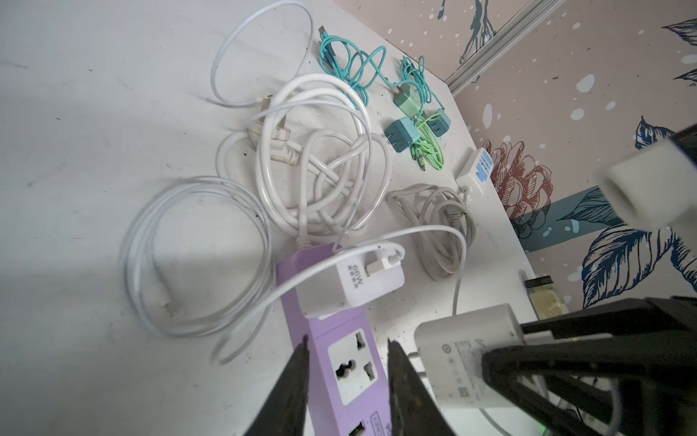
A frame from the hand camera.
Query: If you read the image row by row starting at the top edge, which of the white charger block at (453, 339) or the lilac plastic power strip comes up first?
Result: the white charger block
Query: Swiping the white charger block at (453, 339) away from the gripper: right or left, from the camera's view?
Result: right
